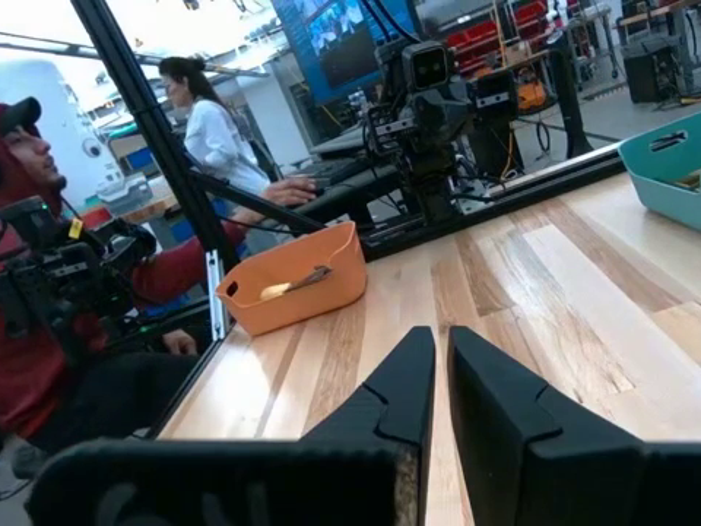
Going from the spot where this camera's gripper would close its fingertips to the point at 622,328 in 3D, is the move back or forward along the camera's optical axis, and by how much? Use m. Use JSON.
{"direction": "forward", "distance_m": 0.260}

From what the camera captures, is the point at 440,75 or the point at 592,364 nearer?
the point at 592,364

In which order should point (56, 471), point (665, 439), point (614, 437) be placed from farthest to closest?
point (665, 439)
point (614, 437)
point (56, 471)

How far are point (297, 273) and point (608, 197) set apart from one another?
0.472 m

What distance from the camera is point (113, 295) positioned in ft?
2.823

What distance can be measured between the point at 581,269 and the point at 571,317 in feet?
0.295

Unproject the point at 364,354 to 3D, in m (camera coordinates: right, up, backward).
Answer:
(0.016, -0.097, -0.502)

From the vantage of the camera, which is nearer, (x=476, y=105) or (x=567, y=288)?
(x=567, y=288)

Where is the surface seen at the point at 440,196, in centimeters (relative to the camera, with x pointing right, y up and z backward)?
(14.4, 10.5, -73.9)

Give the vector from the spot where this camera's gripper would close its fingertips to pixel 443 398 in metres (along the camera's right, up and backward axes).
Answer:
(0.055, -0.092, -0.273)

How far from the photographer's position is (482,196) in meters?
0.754

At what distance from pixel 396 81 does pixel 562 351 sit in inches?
15.83

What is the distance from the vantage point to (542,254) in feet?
1.759

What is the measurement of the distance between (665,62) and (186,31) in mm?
3893

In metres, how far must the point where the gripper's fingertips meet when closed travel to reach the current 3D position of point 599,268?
0.423

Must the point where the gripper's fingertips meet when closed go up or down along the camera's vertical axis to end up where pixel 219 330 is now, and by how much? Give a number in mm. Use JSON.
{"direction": "down", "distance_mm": 82}

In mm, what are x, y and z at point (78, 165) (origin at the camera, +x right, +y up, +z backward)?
(-2080, 747, -3818)

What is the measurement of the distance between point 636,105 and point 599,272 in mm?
4222

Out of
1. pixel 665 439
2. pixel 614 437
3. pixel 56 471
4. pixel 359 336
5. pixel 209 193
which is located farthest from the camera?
pixel 209 193

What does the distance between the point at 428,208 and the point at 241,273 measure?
0.312m

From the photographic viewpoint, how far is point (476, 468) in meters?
0.085

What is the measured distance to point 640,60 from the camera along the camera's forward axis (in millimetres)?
3577

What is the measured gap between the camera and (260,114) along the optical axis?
4300 millimetres

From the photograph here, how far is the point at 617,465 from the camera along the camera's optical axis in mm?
41

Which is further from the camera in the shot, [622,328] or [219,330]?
[219,330]

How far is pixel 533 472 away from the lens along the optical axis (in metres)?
0.060

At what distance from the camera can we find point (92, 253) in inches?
32.88
